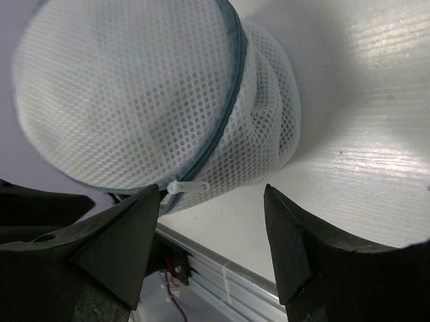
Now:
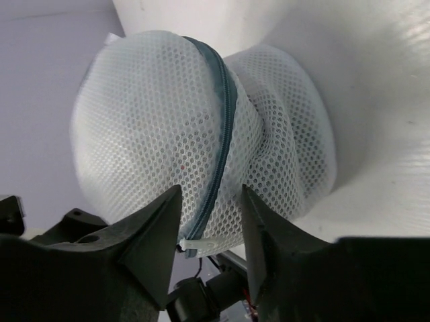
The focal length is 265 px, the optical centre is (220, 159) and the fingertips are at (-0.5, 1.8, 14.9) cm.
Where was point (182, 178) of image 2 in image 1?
[184, 115]
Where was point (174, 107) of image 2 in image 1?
[185, 41]
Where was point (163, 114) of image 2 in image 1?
[172, 45]
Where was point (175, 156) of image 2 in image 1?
[180, 90]
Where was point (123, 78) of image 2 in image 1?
[121, 2]
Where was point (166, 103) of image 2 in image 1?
[177, 35]
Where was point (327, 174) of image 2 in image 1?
[294, 139]
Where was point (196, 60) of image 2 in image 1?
[210, 1]
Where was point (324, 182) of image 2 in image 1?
[291, 146]
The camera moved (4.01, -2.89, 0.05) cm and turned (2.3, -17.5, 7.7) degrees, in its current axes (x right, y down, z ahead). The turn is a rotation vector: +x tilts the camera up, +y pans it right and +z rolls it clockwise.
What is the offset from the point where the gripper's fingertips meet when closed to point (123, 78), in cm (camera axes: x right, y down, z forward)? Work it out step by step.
Match in image 1: (121, 2)
Lens distortion: small
With the camera's turn undone = (121, 2) rotated by (-2.3, 17.5, -7.7) degrees = (190, 35)
Shift in x = 190 - 123 = 67 px
Pixels from centre = 190 - 220 = -30 px
Depth = (focal length * move right - pixels from centre * move ahead) / shift = (265 * 4.01 - (-30) * 0.05) / 67 = (1062.65 - (-1.5)) / 67 = 1064.15 / 67 = 15.9 cm
Right of the camera = (x - centre x) * depth / focal length = (123 - 220) * 15.9 / 265 = -5.8 cm
Down from the camera = (y - centre y) * depth / focal length = (78 - 159) * 15.9 / 265 = -4.9 cm
From the fingertips = (right, down, depth) - fingertips = (-5.8, -4.9, 15.9) - (-0.5, 1.8, 14.9) = (-5.3, -6.7, 1.0) cm
Between the fingers? no
